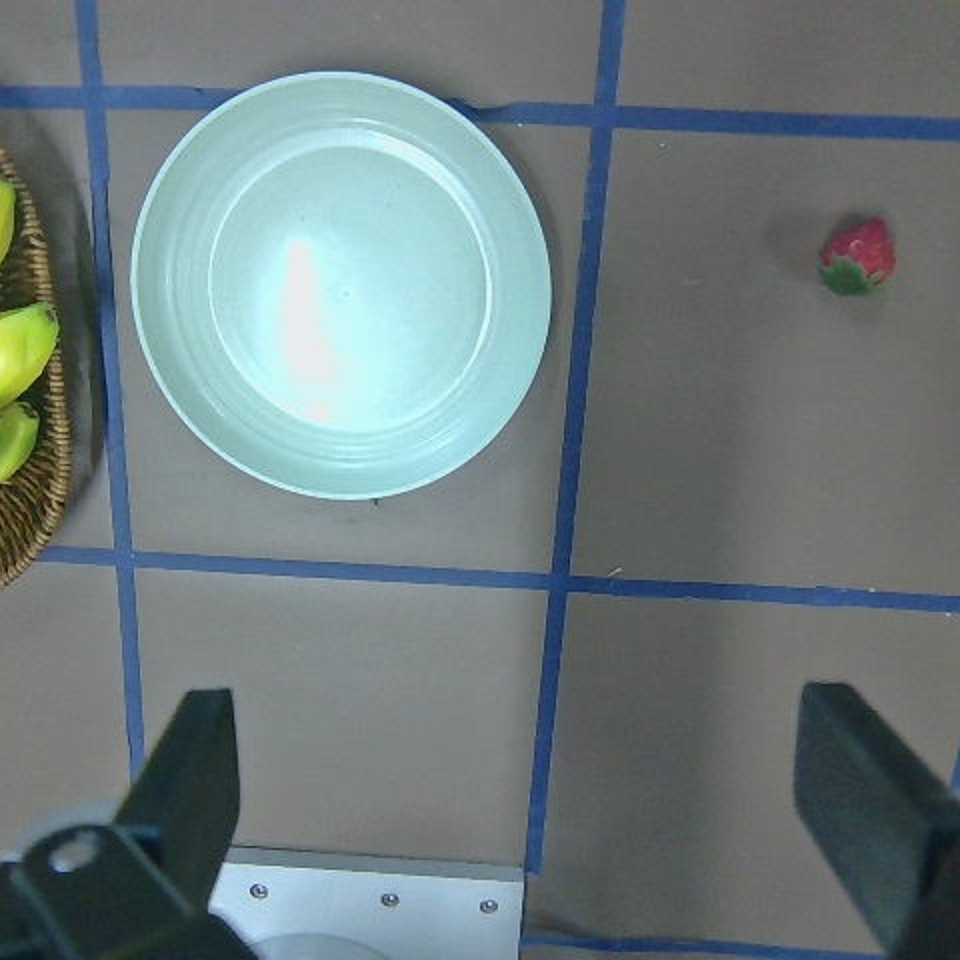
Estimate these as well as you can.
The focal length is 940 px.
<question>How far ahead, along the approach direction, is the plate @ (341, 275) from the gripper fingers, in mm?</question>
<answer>around 312 millimetres</answer>
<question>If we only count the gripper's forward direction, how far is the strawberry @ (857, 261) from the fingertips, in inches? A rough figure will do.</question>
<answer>around 11 inches</answer>
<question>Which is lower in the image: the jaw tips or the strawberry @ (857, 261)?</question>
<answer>the jaw tips</answer>
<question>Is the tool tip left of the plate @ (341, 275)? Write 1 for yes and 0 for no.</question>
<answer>0</answer>
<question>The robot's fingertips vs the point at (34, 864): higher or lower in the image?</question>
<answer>higher</answer>
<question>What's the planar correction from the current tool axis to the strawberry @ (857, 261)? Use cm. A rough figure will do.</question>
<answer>right: 16 centimetres / up: 8 centimetres</answer>
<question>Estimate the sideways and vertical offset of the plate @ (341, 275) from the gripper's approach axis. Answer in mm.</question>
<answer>left: 70 millimetres / up: 74 millimetres</answer>
